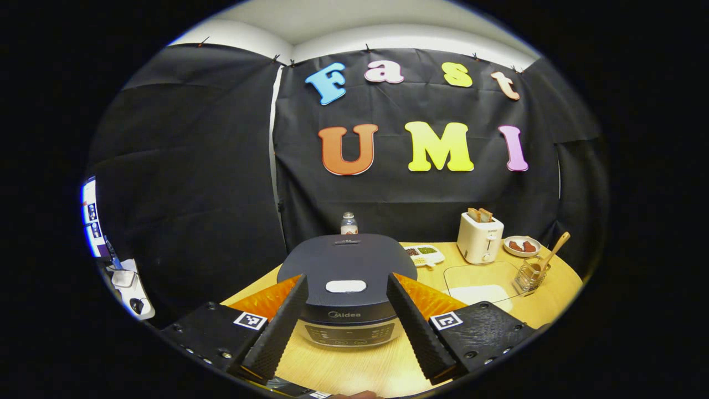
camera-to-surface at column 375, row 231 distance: 907 mm
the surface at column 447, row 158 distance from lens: 782 mm
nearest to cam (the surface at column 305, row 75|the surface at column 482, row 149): The surface at column 482, row 149
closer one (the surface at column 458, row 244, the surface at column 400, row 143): The surface at column 458, row 244
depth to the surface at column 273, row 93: 872 mm
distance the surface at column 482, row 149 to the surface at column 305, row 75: 1206 mm
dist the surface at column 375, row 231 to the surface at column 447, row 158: 569 mm
